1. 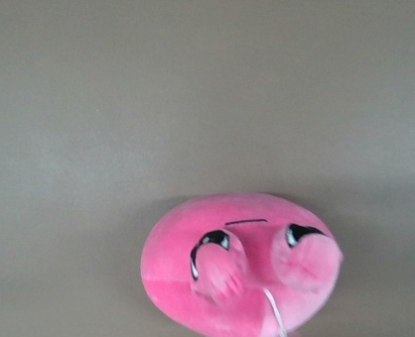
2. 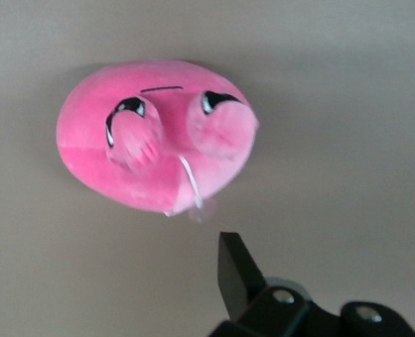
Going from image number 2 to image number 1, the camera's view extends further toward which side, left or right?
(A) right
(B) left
(B)
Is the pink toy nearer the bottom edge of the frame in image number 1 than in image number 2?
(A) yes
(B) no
(A)
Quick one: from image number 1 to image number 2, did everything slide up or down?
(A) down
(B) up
(B)
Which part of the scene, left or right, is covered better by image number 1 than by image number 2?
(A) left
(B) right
(A)
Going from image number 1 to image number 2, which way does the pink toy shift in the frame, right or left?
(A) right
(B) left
(B)
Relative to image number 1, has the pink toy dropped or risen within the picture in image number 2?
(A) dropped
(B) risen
(B)
